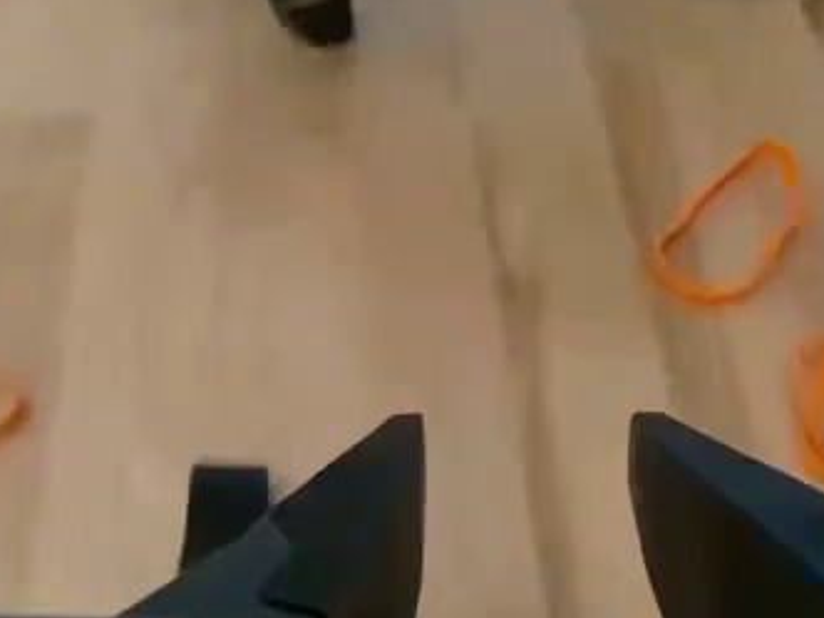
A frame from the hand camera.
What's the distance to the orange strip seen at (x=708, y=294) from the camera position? Roughly 26.3 centimetres
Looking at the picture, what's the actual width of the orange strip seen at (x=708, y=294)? Roughly 3.7 centimetres
